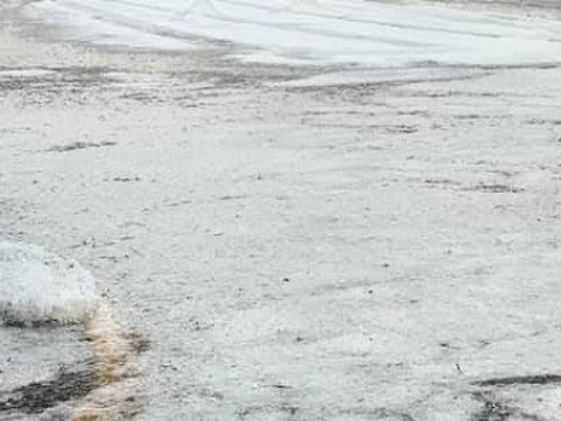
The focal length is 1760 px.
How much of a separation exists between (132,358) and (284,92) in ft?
26.2

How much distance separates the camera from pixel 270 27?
20.1 metres

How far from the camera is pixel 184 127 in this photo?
36.9ft

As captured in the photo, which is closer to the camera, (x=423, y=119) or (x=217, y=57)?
(x=423, y=119)

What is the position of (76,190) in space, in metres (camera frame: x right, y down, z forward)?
(-1.01, -0.10, 8.76)

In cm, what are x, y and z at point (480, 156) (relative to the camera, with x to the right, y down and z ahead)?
(110, -30, 961)

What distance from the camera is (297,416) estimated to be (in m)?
4.75

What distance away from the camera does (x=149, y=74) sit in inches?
592

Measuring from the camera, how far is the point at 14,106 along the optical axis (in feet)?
41.9

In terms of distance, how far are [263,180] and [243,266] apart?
2.14 metres

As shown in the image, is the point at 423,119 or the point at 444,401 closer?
the point at 444,401

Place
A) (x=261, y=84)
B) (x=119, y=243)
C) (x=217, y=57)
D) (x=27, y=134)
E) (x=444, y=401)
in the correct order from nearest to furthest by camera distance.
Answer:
(x=444, y=401)
(x=119, y=243)
(x=27, y=134)
(x=261, y=84)
(x=217, y=57)

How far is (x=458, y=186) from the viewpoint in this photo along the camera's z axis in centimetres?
858

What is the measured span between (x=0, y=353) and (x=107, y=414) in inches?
32.7

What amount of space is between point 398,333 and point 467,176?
10.9ft

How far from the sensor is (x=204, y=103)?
12.7 meters

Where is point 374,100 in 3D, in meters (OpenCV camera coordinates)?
(0.67, -0.78, 12.47)

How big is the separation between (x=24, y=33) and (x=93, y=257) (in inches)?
536

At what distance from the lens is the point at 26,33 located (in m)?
20.3

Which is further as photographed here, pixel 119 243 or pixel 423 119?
pixel 423 119

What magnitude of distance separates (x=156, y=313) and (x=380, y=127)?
5.06m

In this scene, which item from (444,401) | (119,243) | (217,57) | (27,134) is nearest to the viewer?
(444,401)

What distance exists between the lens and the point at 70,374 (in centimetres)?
528
